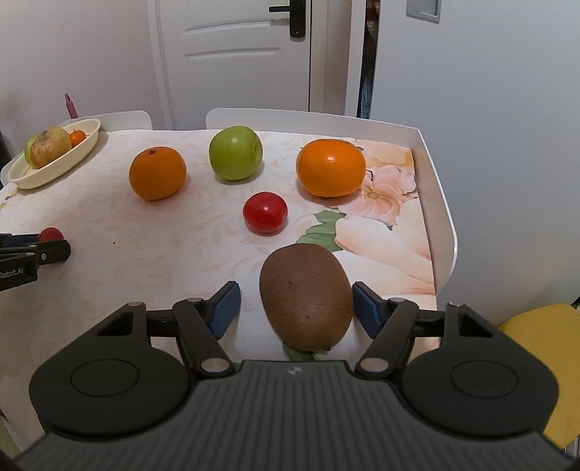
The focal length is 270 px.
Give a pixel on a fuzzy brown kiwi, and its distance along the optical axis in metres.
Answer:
(306, 297), 0.114 metres

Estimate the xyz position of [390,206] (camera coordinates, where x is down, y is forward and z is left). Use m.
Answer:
(-0.015, 0.235, -0.089)

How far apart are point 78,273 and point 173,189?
0.121 m

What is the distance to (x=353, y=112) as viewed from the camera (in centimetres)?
36.8

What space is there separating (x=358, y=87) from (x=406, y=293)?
0.295m

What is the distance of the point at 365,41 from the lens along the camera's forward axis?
0.293m

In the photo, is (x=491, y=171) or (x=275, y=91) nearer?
(x=491, y=171)

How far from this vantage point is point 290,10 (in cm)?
85.6

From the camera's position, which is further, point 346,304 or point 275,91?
point 275,91

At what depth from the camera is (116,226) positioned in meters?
0.214

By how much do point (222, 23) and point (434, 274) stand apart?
4.264 ft

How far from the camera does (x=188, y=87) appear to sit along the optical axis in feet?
3.966

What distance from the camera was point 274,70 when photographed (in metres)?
1.075

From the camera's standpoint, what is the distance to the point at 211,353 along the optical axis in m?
0.062

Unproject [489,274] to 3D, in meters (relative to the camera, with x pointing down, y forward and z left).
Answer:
(0.122, 0.513, -0.466)

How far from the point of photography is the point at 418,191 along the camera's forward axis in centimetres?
25.4

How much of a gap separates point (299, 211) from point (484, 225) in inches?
16.65

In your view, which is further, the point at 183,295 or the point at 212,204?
the point at 212,204
